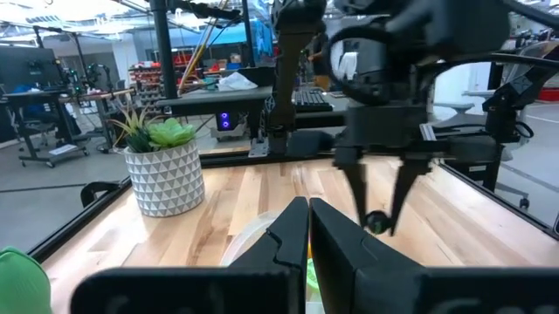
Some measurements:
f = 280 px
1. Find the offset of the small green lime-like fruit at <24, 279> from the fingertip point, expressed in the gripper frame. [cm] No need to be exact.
Left: 29 cm; down: 17 cm; forward: 14 cm
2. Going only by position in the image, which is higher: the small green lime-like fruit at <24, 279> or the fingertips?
The fingertips
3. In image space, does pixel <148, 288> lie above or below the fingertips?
Below
